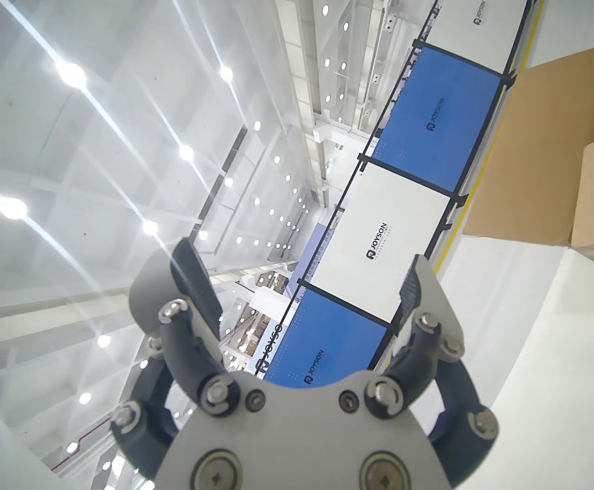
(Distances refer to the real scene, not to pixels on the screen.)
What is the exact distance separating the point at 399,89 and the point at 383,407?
3032mm

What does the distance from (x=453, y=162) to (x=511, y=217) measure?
2.48m

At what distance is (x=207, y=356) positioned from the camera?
70 millimetres

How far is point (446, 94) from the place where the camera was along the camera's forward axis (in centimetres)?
222.9

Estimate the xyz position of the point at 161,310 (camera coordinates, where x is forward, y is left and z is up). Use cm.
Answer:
(7.4, 4.9, -2.2)

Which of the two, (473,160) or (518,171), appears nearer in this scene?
(518,171)

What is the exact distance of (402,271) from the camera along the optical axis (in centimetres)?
228.5

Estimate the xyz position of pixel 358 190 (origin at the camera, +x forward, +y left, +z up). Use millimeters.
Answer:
(2360, -591, 576)

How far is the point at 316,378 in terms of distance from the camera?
7.704 ft

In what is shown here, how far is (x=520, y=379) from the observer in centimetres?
34.1

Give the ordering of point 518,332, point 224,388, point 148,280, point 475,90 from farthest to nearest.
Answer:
point 475,90 → point 518,332 → point 148,280 → point 224,388

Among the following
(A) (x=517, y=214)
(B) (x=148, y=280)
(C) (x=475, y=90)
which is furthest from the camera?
(C) (x=475, y=90)

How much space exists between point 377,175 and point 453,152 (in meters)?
0.80

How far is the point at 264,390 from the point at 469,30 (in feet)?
12.12

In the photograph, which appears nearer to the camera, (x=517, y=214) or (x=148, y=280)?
(x=148, y=280)

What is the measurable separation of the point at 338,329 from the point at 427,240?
1.30 meters

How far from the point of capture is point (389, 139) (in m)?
2.32

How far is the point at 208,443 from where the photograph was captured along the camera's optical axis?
0.05 metres

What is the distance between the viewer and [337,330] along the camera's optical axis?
2338 mm

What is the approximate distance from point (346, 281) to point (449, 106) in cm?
213.8

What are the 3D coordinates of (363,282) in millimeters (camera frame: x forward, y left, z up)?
(2325, -631, -390)

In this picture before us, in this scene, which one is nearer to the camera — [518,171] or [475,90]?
[518,171]

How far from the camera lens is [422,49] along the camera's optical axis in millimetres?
2259
